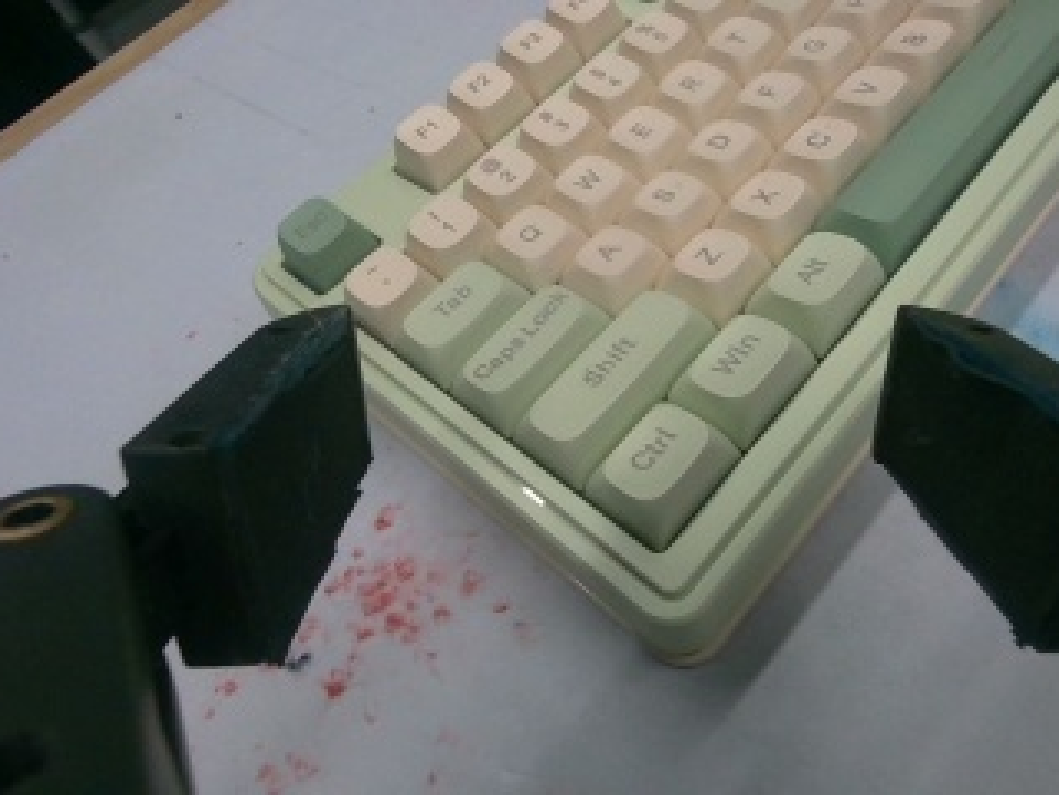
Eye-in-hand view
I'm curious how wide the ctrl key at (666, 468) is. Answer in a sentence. For the ctrl key at (666, 468), the width is 0.9 inches.
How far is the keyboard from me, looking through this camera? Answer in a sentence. The estimated depth of the keyboard from the camera is 6.0 inches.
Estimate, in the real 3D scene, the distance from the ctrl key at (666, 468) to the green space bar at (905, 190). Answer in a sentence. The ctrl key at (666, 468) and the green space bar at (905, 190) sit about 2.9 inches from each other.
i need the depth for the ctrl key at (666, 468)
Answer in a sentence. The distance from the camera to the ctrl key at (666, 468) comes out to 4.7 inches.
